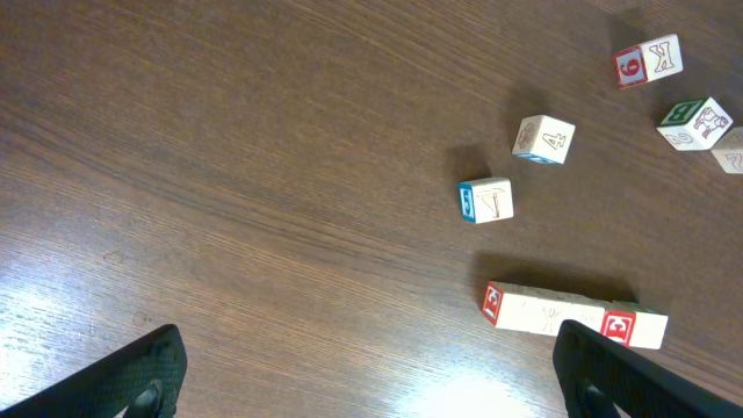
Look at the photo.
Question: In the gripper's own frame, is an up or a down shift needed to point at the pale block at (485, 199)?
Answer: Down

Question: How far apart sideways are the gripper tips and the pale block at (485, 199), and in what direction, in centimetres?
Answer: Right: 8.5 centimetres

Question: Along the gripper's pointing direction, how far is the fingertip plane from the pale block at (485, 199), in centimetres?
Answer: 18.8 centimetres

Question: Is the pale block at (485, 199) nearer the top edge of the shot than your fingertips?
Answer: Yes

